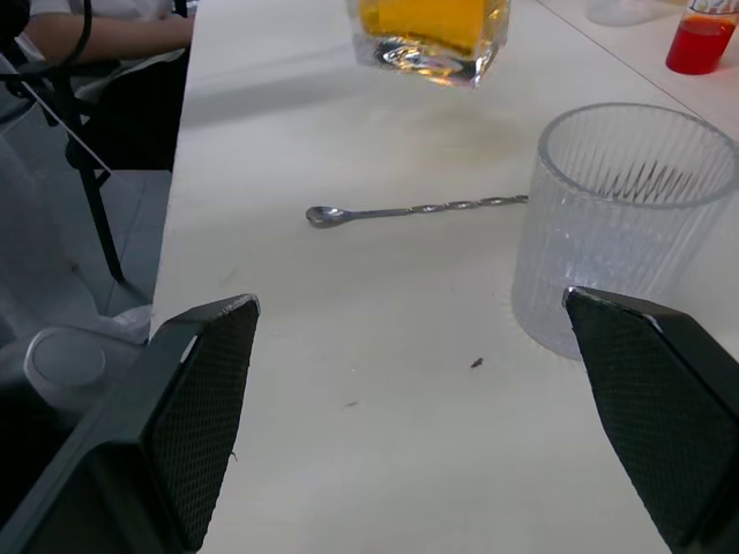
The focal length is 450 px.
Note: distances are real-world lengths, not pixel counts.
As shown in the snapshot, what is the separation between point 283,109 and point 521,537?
36.1 centimetres

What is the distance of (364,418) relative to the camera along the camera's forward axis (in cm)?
20.4

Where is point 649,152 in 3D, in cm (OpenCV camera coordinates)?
(11.8, -5.0, 18.9)

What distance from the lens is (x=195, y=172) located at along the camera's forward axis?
34.5 centimetres

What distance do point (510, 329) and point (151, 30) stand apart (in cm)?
101.9

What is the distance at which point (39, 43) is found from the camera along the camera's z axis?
32.11 inches

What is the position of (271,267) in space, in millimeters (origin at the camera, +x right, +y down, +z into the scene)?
(-59, -3, 272)

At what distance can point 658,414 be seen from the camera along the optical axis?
0.072 meters

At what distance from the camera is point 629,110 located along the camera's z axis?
18.7 centimetres

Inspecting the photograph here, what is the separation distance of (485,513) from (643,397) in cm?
12.2

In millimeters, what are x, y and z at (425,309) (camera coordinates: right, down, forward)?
(29, 20, 242)

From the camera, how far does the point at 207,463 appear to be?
7.2cm

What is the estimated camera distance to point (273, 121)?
0.385 m

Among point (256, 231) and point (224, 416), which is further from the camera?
point (256, 231)

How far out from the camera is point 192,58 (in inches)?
19.22

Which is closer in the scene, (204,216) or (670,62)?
(204,216)

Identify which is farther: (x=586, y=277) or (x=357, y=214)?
(x=357, y=214)

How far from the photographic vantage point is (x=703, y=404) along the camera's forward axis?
0.062 m

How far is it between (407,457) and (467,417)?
0.032m

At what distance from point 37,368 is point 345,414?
0.320m

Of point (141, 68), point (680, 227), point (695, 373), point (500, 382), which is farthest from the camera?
point (141, 68)

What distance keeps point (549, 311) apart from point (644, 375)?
0.136 m

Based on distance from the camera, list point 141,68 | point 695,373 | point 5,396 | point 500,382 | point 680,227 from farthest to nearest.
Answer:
1. point 141,68
2. point 5,396
3. point 500,382
4. point 680,227
5. point 695,373
